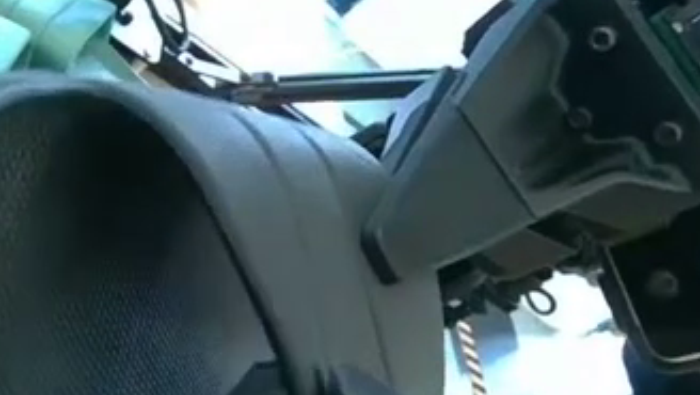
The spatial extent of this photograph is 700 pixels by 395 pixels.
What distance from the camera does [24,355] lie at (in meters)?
0.110

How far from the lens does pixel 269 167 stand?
0.385 ft

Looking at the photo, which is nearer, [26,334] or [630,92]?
[26,334]

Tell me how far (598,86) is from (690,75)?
0.017 m

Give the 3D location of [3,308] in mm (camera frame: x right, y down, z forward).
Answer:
(-58, 18, 107)

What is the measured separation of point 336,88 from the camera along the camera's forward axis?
0.644 meters

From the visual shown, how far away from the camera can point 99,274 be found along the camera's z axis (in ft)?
0.415

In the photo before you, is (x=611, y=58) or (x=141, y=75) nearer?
(x=611, y=58)

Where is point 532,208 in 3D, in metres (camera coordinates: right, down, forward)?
(0.037, 0.003, 0.151)

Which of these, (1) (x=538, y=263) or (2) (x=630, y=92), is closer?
(2) (x=630, y=92)

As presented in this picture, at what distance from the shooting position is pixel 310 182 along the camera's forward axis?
0.127 metres

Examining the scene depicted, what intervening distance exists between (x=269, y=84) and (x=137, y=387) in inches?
20.68

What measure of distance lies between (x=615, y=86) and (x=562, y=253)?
0.162ft

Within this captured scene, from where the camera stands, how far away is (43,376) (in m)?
0.113

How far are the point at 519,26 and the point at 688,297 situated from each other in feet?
0.314

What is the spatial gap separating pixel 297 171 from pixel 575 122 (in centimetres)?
7.1

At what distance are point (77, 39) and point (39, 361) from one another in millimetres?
372

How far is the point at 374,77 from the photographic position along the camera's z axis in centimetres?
64.9

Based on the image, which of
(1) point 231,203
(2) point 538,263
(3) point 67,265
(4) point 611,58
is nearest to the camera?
(1) point 231,203

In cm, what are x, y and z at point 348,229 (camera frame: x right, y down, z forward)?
(-0.1, 0.6, 13.4)

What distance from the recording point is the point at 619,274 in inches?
8.45

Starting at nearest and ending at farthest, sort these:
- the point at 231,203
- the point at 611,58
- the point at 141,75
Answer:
1. the point at 231,203
2. the point at 611,58
3. the point at 141,75

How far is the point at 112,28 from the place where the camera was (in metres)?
0.547
